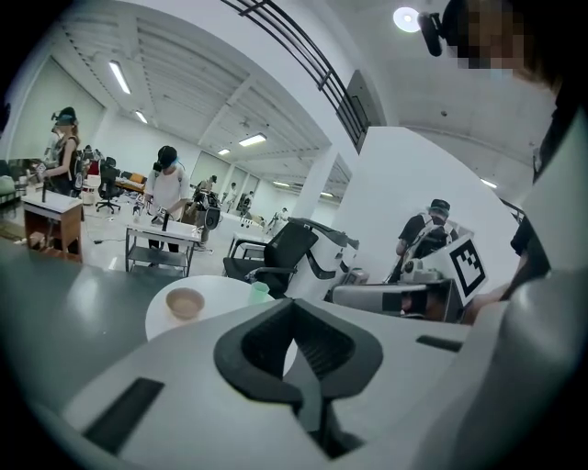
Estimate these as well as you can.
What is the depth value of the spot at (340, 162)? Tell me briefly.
Close to 2.48 metres.

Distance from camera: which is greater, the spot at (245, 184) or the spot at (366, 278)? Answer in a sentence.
The spot at (245, 184) is further.

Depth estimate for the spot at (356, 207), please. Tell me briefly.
Close to 2.52 metres.

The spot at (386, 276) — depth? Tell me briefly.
Maybe 1.86 metres.

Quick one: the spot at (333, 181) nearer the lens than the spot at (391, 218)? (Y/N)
N

